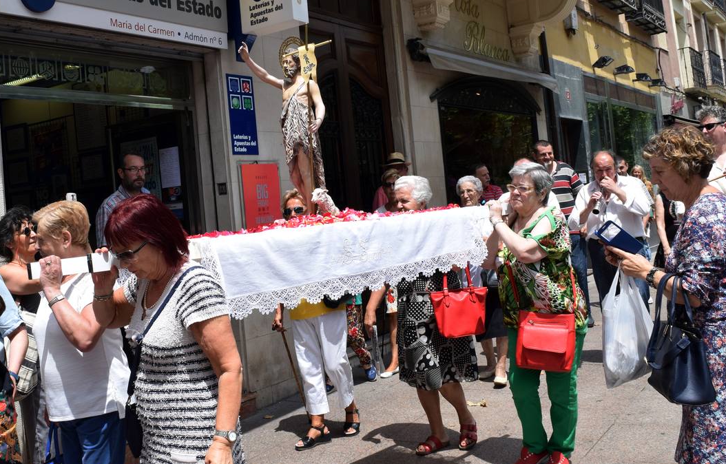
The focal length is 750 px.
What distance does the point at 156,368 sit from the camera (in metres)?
2.63

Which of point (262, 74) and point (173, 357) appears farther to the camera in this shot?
point (262, 74)

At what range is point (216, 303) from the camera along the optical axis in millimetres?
2552

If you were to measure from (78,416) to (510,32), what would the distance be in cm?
1120

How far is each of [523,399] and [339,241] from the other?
149 cm

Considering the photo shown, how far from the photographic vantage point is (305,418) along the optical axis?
20.6 feet

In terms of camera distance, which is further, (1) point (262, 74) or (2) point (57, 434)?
(1) point (262, 74)

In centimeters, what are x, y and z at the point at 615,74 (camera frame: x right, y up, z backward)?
(599, 377, -1829)

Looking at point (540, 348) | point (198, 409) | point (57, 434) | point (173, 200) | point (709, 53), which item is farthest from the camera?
point (709, 53)

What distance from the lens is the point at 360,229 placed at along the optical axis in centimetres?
419

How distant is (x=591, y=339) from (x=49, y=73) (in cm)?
613

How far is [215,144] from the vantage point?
6.89m

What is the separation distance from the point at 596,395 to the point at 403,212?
251 cm

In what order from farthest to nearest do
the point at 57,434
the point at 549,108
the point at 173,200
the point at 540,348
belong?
the point at 549,108, the point at 173,200, the point at 540,348, the point at 57,434

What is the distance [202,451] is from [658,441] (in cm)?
342

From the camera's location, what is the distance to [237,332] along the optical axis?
673 cm

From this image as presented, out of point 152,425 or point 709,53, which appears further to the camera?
point 709,53

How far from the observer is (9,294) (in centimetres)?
361

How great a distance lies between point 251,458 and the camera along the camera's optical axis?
5.25m

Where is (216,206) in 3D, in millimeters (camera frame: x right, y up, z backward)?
(-1365, 234, -6966)

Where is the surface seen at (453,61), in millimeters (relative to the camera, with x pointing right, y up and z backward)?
(1181, 2233, -9919)

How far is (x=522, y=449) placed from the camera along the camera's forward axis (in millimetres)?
4680

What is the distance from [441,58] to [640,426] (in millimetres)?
5766
